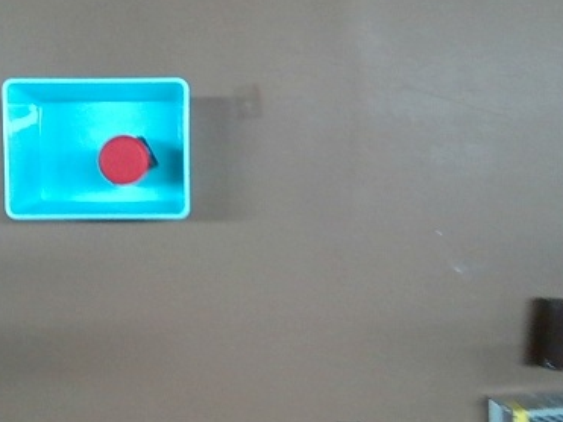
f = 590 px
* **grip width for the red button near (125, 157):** 0.040 m
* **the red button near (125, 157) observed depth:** 0.450 m
